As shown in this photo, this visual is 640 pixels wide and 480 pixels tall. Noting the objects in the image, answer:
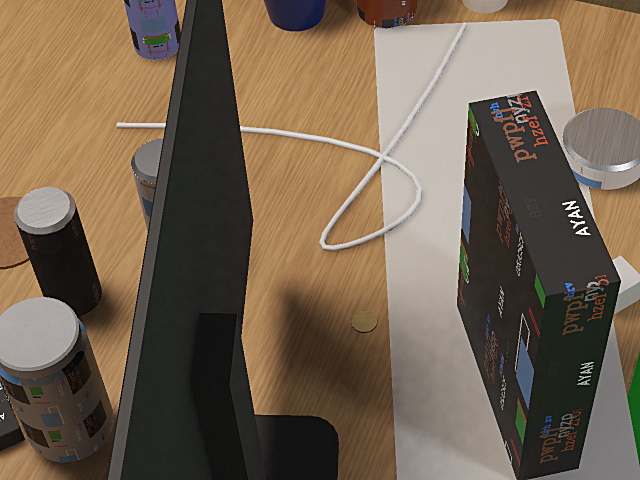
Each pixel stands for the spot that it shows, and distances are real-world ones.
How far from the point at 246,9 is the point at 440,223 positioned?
375mm

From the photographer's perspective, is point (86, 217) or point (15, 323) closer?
point (15, 323)

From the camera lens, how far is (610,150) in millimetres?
1243

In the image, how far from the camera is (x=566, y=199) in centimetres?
90.9

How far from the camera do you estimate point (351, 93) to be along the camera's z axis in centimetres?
135.7

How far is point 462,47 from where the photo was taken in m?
1.391

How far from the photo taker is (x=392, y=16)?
1.396m

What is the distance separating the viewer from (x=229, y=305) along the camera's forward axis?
1.001m

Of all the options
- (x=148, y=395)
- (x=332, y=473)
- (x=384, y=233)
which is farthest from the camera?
(x=384, y=233)

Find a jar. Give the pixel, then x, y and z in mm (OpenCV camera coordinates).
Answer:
[54,380], at (-207, 109, 1001)

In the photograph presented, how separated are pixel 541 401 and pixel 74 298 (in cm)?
44.2

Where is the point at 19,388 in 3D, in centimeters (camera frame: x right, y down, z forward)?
(-23.5, 11.6, 100.5)

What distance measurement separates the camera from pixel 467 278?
1.108 metres

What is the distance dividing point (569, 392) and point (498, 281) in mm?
100

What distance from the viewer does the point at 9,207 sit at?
4.190 ft

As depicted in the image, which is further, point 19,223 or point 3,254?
point 3,254

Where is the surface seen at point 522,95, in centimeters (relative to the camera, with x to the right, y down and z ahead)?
(15.3, -10.9, 97.4)

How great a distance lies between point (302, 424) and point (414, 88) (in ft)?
1.389

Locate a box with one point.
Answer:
(532, 284)
